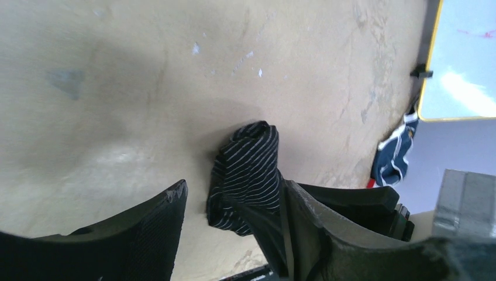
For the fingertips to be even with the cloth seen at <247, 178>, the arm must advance 4.1cm.
